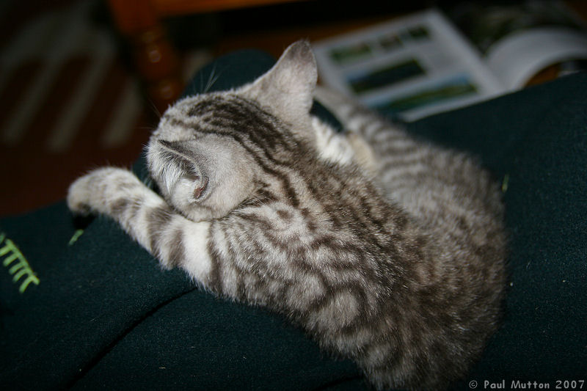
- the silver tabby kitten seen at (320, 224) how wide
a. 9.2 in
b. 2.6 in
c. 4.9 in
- c
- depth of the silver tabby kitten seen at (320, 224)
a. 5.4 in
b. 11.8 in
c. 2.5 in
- b
